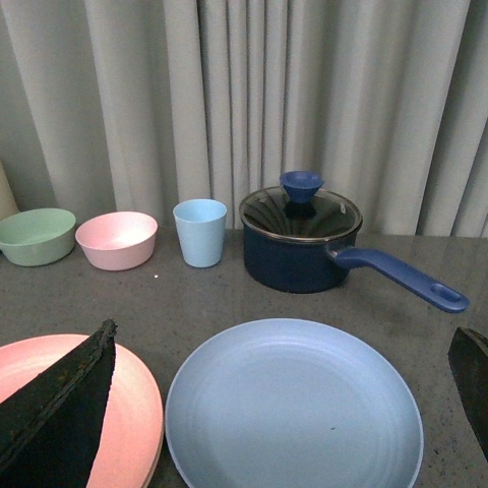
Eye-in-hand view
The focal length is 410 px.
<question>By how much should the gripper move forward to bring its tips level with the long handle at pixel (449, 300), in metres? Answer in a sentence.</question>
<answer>The gripper's remaining advance to be level with the long handle at pixel (449, 300) is 0.224 metres.</answer>
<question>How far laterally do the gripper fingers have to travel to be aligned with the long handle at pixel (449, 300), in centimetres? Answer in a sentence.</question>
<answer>The off-center distance of the long handle at pixel (449, 300) from the gripper centerline is 18.1 centimetres to the right.</answer>
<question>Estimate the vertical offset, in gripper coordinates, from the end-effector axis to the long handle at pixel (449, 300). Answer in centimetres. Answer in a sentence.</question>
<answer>The TCP, moving up or down in the tool frame to center on the long handle at pixel (449, 300), needs to go 15.8 centimetres down.</answer>
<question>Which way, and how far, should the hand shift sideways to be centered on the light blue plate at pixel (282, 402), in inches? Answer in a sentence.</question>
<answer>To line the gripper up with the light blue plate at pixel (282, 402), it needs to move 1.0 inches to the right.</answer>
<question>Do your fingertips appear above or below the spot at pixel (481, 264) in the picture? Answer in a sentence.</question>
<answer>In the picture, the fingertips are below the spot at pixel (481, 264).</answer>
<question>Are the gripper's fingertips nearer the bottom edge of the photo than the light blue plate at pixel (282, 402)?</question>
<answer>No.</answer>
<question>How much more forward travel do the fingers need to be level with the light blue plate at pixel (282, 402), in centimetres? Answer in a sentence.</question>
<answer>The approach-axis offset between the TCP and the light blue plate at pixel (282, 402) is 18.6 centimetres.</answer>
